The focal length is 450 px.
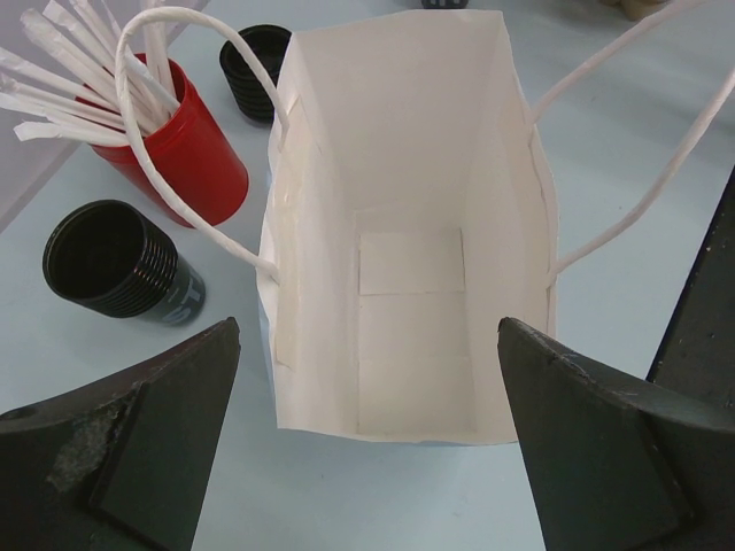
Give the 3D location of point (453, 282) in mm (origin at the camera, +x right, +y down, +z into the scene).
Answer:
(84, 4, 464)

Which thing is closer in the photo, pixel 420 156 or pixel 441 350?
pixel 420 156

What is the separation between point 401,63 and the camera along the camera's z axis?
0.267 m

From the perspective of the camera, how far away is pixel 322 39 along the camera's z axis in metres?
0.247

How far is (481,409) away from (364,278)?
17.4 centimetres

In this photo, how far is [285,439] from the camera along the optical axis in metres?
0.427

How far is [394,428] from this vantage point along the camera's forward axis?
0.421 m

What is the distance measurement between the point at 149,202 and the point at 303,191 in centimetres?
34.4

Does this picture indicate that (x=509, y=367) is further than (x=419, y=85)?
No

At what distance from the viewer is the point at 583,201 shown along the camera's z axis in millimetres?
481

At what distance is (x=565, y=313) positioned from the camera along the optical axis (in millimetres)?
443

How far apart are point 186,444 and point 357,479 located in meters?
0.335

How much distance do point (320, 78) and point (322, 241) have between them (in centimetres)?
10.6

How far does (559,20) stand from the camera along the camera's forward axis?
567 millimetres

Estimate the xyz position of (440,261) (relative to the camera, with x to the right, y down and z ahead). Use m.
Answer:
(0.073, -0.019, 0.473)

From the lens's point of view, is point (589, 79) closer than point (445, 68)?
No

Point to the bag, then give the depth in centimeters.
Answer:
(391, 138), 33.4 centimeters

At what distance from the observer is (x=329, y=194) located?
13.59 inches
